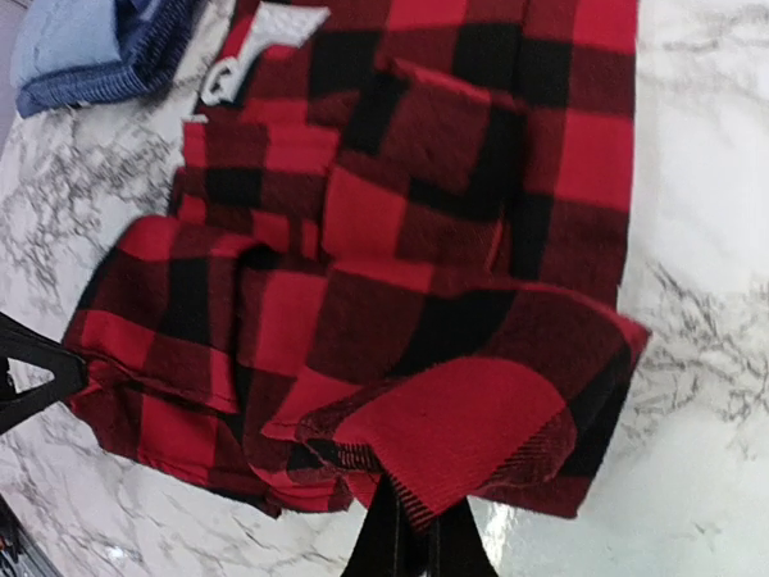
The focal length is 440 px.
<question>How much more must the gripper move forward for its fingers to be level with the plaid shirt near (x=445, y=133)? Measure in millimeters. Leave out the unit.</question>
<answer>99</answer>
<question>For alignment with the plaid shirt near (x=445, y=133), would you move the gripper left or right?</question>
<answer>right</answer>
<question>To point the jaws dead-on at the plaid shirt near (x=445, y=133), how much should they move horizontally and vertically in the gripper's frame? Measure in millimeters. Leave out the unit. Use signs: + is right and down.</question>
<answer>[16, -63]</answer>
